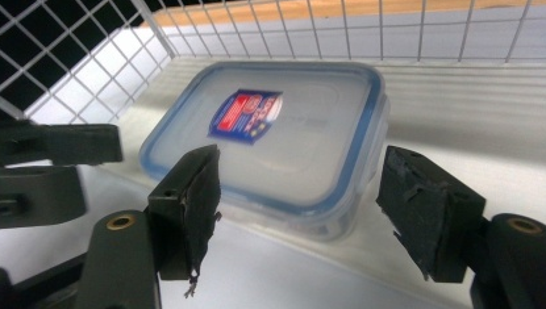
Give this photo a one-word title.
Container

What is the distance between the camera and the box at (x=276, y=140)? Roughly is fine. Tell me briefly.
About 14 cm from the camera.

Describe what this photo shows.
A clear plastic container with a blue-edged lid and a red and blue label sits on a pale surface. Dark gripper fingers with worn, ragged pads reach in from the bottom and left. Behind it is a wire mesh barrier with a strip of light wood beyond.

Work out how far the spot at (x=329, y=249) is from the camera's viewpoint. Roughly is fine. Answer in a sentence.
The spot at (x=329, y=249) sits about 15 cm away.

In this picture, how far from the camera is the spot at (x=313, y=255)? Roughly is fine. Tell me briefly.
Looks like 16 cm.

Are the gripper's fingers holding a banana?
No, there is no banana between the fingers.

